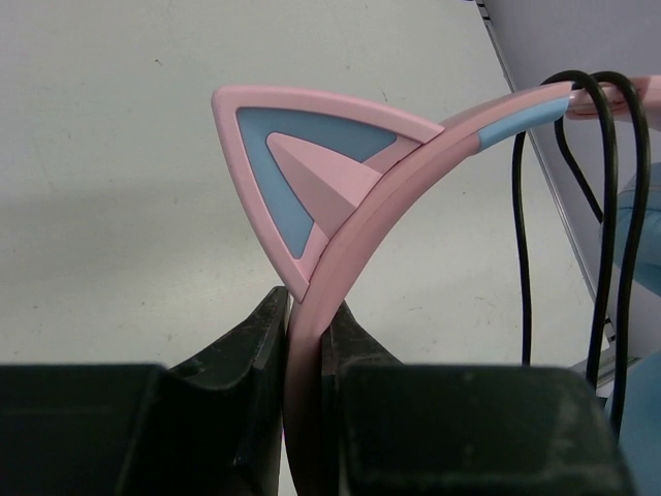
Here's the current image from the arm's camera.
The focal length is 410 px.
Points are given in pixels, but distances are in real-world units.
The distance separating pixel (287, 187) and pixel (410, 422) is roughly 7.5 cm.
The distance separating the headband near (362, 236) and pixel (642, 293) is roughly 76.6 cm.
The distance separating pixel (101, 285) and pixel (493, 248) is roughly 53.1 cm.
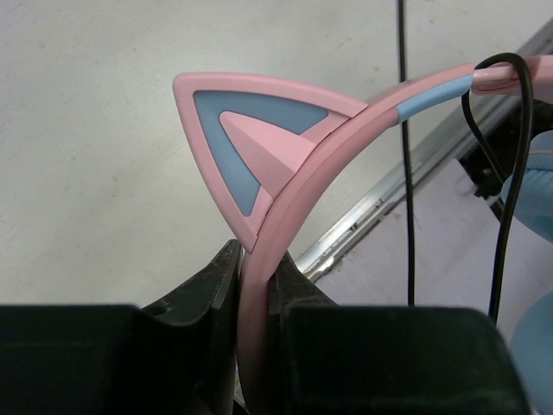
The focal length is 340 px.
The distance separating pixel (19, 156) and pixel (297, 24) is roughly 33.6 cm.
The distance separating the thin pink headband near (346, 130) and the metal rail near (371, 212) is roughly 34.7 cm.
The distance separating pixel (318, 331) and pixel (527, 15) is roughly 61.4 cm.
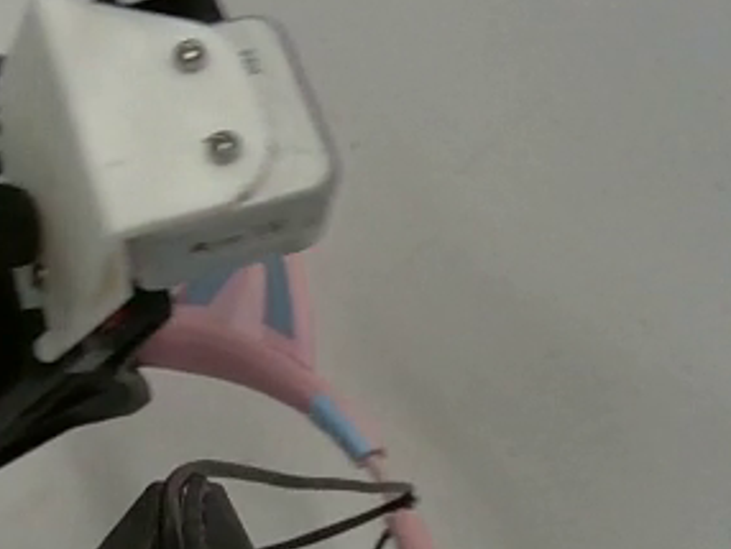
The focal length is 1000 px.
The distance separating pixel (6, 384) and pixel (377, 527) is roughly 25.9 cm.
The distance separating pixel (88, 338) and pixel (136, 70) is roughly 5.9 cm.
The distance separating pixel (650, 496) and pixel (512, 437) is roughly 6.2 cm.
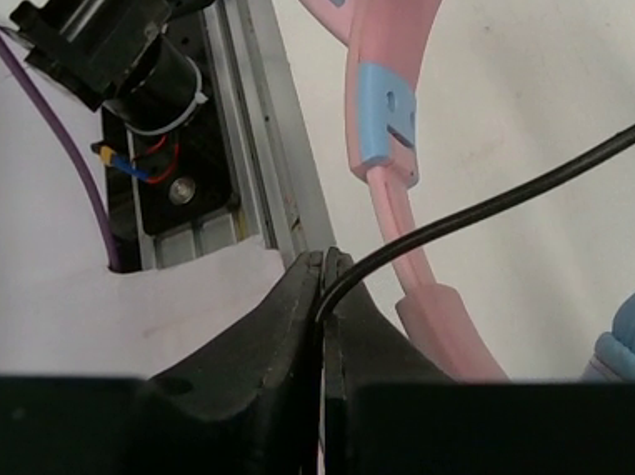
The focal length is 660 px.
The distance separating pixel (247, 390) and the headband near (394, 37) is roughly 10.1 cm.
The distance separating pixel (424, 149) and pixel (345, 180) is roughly 5.3 cm.
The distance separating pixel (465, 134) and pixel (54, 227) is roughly 30.6 cm.
